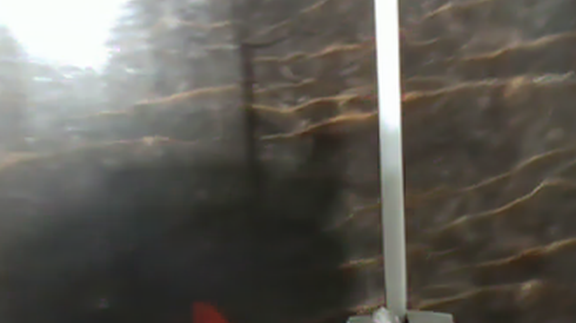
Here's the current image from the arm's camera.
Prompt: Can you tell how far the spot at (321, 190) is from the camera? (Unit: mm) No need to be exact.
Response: 531 millimeters

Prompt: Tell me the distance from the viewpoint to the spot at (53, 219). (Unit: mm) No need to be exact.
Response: 489 millimeters

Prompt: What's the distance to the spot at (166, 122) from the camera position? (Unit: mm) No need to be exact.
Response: 499 millimeters

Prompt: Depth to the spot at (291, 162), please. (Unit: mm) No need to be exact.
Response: 523 millimeters

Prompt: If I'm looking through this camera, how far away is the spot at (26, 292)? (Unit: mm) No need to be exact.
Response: 491 millimeters

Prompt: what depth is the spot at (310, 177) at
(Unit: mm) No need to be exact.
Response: 528 millimeters

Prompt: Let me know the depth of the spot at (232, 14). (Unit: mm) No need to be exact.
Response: 500 millimeters

